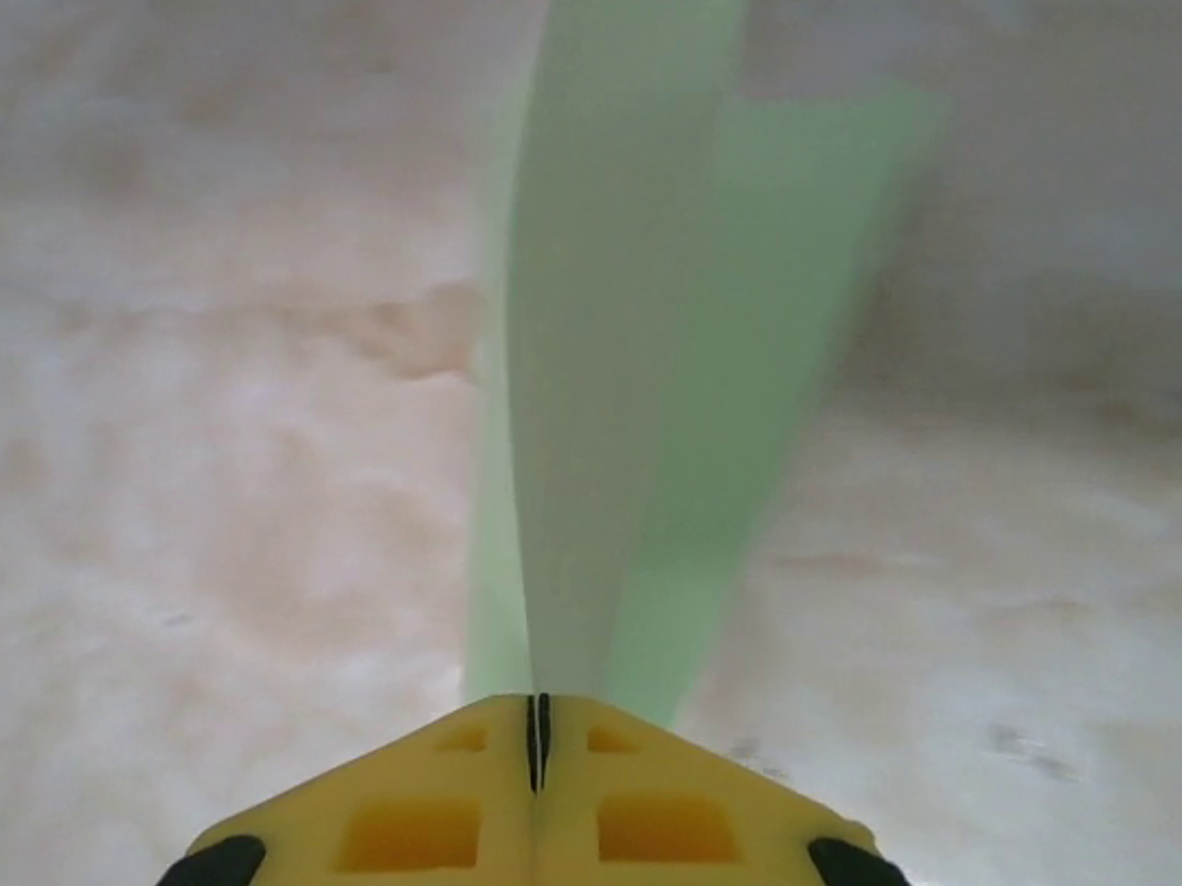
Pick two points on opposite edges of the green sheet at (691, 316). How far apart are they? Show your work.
True size ≈ 8.9 cm
Endpoints: (491, 243), (828, 366)
Size in the image = sqrt((828 - 491)^2 + (366 - 243)^2) = 359 px
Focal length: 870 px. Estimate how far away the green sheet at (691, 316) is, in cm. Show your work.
Depth = focal length * true size / size in the image = 870 * 8.9 / 359 = 21.6 cm
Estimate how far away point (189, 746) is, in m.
0.266
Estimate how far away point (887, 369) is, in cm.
18.1
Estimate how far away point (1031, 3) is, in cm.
17.0
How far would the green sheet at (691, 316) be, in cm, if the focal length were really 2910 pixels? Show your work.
Depth = focal length * true size / size in the image = 2910 * 8.9 / 359 = 72.1 cm
